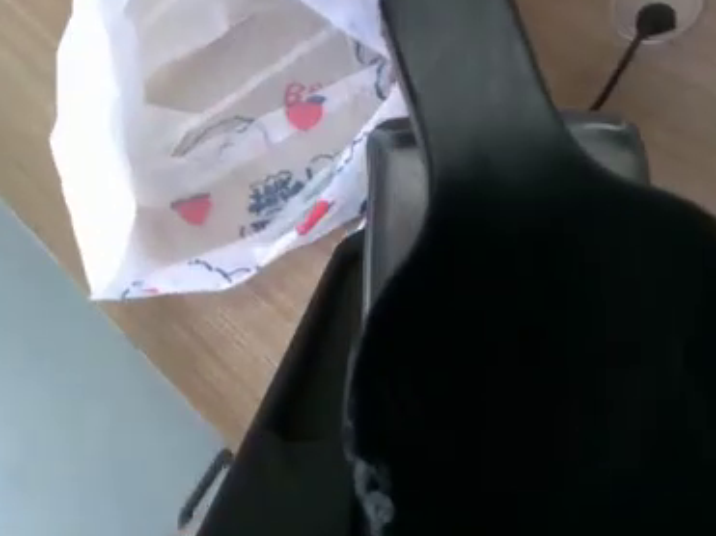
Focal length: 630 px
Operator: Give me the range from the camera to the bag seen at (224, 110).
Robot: 48.9 centimetres.
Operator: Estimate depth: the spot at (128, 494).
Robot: 128.2 centimetres.
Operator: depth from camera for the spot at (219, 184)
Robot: 47.2 centimetres.
